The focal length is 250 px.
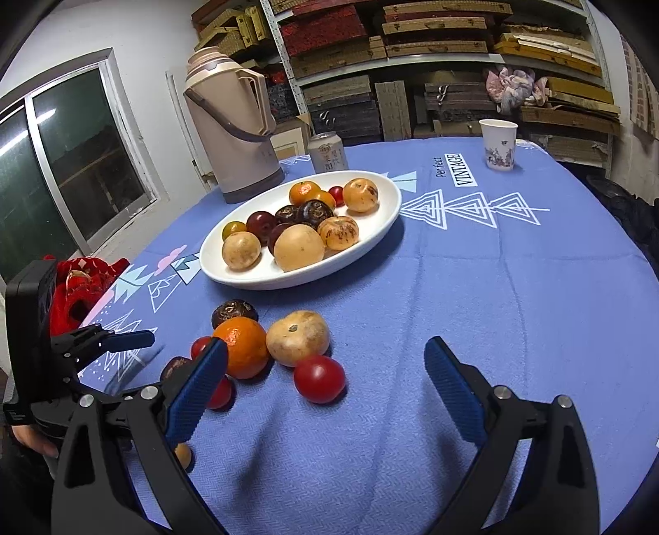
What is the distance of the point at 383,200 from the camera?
0.971ft

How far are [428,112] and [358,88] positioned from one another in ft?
1.29

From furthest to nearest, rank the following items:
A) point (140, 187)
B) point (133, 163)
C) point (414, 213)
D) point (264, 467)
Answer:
point (140, 187), point (133, 163), point (414, 213), point (264, 467)

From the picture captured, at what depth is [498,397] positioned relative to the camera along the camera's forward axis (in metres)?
0.06

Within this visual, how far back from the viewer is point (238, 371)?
0.15 m

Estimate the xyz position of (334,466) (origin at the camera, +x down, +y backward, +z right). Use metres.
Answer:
(0.111, -0.112, 0.005)

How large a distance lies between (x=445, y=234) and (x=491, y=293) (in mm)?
93

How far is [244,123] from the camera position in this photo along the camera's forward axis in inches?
17.32

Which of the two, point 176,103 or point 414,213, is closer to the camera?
point 414,213

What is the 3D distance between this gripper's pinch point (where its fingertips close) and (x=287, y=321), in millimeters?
52

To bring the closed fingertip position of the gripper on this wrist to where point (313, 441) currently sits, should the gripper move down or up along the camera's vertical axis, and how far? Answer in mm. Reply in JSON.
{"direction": "down", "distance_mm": 67}

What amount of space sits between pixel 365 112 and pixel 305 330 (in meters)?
1.37

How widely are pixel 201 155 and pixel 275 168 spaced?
1228 millimetres

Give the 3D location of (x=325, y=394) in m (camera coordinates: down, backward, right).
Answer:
(0.071, -0.133, 0.000)

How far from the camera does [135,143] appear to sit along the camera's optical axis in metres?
1.02

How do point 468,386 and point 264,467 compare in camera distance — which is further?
point 264,467

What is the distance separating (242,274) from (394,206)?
18.0cm

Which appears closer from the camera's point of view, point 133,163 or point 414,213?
point 414,213

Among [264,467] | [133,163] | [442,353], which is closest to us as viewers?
[442,353]

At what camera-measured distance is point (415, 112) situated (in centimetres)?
124.0

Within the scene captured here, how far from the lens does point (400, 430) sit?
0.12m

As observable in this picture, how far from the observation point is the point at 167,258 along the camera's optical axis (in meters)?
0.41

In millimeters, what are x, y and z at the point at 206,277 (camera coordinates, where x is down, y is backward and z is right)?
(8, -311, -158)

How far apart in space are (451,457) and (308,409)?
0.308 ft

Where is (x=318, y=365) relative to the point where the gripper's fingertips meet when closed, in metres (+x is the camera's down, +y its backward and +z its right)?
(0.019, -0.013, -0.005)

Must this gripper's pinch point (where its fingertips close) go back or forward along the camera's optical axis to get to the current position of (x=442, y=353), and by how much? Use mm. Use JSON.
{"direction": "back", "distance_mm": 35}

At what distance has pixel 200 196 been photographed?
145.3 centimetres
